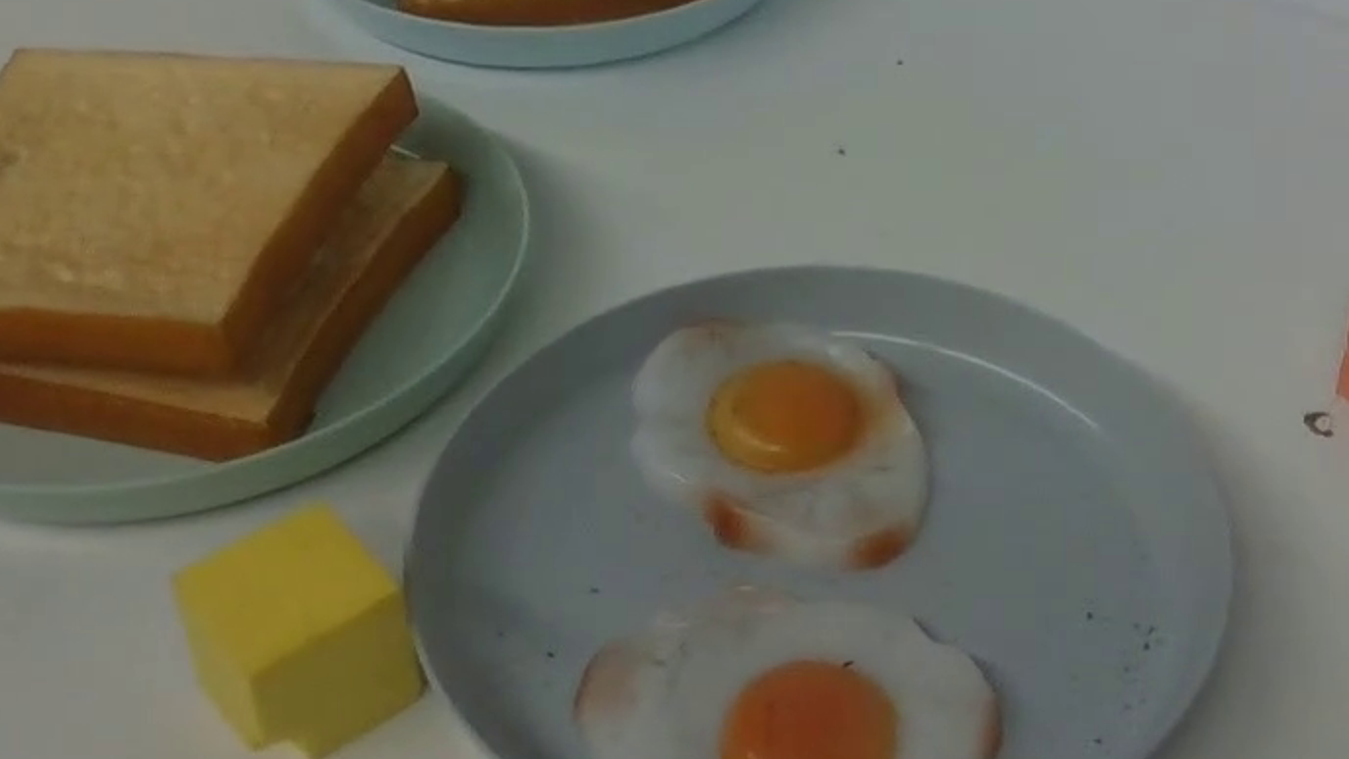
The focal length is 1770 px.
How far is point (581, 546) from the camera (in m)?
0.423
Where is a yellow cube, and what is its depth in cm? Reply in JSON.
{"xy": [297, 656], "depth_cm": 35.8}
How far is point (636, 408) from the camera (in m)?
0.455
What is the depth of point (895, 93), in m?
0.595
